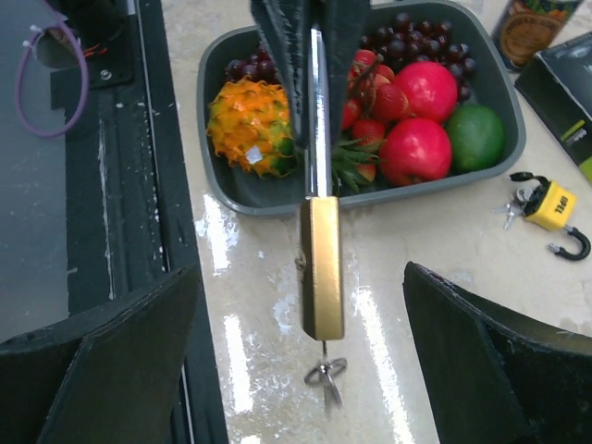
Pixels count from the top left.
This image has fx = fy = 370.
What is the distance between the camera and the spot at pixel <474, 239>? 41.6 cm
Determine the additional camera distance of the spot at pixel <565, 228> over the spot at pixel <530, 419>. 33.8 cm
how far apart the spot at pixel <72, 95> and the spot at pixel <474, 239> 55.7 cm
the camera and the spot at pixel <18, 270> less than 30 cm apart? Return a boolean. false
